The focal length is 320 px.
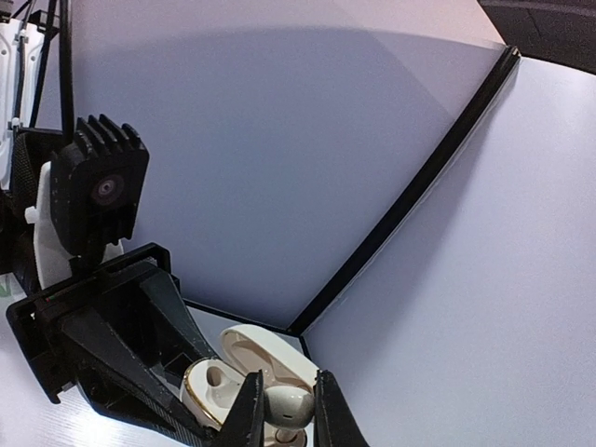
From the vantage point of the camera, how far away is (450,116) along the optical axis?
655 millimetres

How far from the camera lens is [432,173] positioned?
2.280 feet

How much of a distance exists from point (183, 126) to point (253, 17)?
0.749 feet

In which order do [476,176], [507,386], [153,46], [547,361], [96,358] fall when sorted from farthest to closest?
[476,176] → [153,46] → [507,386] → [547,361] → [96,358]

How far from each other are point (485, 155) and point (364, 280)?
0.418 metres

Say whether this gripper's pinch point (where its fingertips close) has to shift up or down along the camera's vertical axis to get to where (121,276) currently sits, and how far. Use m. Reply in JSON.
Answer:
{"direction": "up", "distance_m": 0.025}

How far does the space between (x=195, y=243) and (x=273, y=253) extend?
178 mm

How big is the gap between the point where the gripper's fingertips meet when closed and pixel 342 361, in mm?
687

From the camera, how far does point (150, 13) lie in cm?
41.3

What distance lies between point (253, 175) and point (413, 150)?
36.3cm

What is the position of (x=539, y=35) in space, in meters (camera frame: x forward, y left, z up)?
(2.487, -2.950, 2.219)

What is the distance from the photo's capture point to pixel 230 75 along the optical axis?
0.505 meters

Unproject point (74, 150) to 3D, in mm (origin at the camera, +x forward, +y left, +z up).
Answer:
(93, 76, 26)

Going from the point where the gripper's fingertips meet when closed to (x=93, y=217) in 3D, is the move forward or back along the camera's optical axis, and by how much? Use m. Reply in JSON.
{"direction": "forward", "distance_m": 0.021}

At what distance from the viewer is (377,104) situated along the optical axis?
59.9 centimetres

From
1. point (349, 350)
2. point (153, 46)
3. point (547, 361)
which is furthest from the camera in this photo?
point (349, 350)

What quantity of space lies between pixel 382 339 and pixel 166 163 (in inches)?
22.51

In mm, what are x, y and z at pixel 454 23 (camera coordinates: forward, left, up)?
(536, -360, 436)

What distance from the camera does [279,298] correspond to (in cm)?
80.5

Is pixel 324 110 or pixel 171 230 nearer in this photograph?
pixel 324 110

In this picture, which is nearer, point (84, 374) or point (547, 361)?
point (84, 374)

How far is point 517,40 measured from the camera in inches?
105.33

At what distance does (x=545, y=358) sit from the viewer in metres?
0.348

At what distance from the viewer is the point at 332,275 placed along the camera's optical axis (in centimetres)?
81.2

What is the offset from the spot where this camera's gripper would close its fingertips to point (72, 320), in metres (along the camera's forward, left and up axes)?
(0.018, 0.094, 0.010)

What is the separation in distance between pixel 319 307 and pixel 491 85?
2.376 ft

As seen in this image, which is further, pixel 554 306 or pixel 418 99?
pixel 418 99
